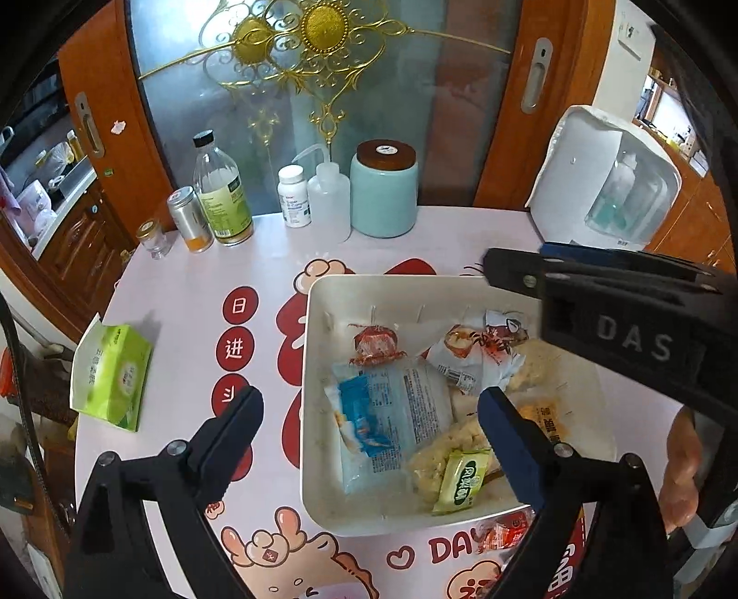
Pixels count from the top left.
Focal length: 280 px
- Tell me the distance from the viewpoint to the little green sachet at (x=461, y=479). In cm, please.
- I'd estimate 20 cm.
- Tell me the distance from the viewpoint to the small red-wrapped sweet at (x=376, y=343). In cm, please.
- I'd estimate 29 cm.
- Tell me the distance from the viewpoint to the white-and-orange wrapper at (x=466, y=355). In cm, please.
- I'd estimate 28 cm.
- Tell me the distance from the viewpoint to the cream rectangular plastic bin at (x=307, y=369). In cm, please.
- I'd estimate 24 cm.
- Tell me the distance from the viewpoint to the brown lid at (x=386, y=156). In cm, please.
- I'd estimate 35 cm.
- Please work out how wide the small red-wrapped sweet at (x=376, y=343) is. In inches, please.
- Roughly 2 in.
